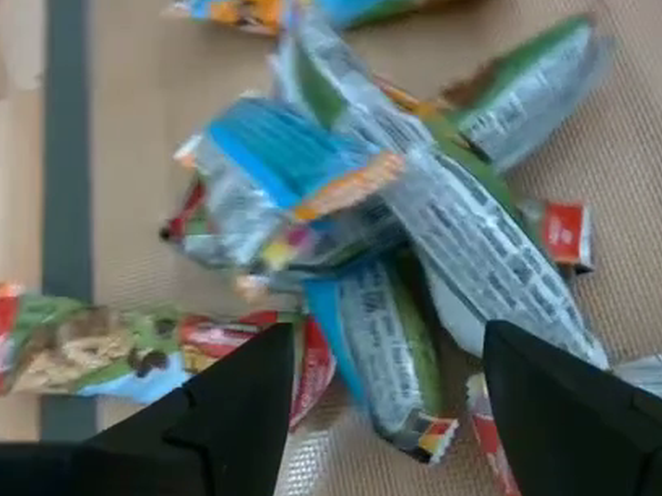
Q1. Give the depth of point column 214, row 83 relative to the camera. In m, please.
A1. That's 0.224 metres.

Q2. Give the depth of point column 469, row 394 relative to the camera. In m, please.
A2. That's 0.142 metres.

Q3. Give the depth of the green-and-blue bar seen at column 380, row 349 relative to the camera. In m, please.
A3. That's 0.140 metres.

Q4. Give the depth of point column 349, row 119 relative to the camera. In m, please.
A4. That's 0.122 metres.

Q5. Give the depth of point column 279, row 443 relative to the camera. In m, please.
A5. That's 0.092 metres.

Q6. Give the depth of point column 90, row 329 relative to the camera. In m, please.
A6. That's 0.182 metres.

